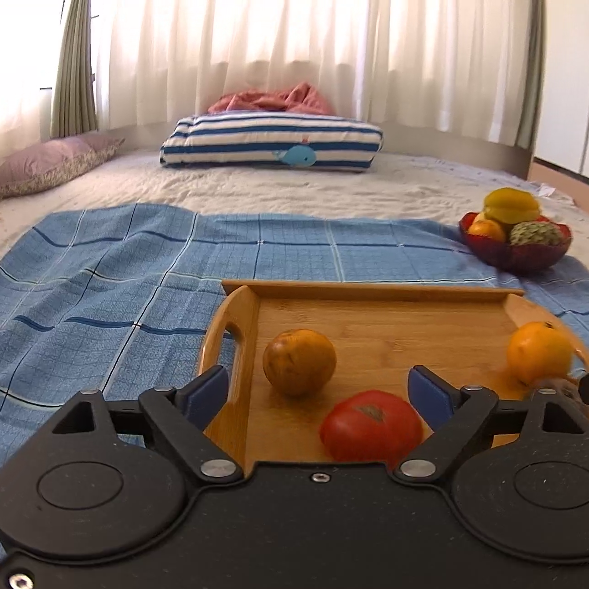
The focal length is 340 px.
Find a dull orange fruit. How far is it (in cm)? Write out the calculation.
Position in the image: (299, 361)
Opposite edges: (262, 363), (336, 363)
Size in the image = 336 - 262 = 74 px
Actual size ≈ 5.4 cm
Depth = focal length · actual size / size in the image = 340 · 5.4 / 74 = 24.8 cm
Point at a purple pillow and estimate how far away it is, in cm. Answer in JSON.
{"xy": [49, 164], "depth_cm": 84.6}
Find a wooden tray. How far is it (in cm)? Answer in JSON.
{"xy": [390, 319], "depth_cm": 35.2}
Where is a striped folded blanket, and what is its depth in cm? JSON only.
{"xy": [272, 141], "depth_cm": 96.8}
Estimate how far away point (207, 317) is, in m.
0.334
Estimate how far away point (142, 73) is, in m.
1.207
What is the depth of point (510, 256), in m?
0.489
